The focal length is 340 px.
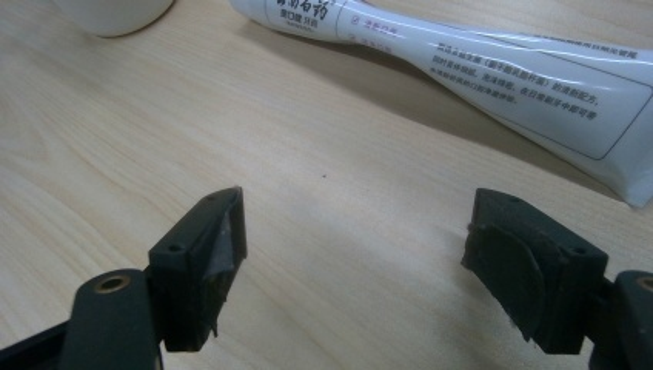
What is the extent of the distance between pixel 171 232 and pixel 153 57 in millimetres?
156

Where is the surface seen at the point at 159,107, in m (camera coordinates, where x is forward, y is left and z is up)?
(0.170, 0.085, 0.040)

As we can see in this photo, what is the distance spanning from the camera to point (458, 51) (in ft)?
0.38

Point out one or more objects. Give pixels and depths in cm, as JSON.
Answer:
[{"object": "white toothpaste tube", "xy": [492, 76], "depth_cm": 11.2}]

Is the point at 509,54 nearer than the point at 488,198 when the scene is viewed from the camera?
No

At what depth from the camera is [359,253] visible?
121mm

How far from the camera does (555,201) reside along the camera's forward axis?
0.12m

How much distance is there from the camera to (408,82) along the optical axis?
14.9 cm

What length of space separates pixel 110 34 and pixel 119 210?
11.9 cm

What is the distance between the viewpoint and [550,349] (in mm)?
67

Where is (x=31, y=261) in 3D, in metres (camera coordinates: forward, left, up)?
(0.144, 0.128, -0.033)

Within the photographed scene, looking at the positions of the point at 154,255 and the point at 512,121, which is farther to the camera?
the point at 512,121

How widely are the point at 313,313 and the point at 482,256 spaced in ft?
0.20

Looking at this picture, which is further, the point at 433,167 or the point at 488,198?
the point at 433,167

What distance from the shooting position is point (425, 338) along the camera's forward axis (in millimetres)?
107

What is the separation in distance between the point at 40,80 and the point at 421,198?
0.23 meters

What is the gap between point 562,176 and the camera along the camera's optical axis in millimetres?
120

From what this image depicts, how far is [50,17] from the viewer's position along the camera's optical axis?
0.23 m
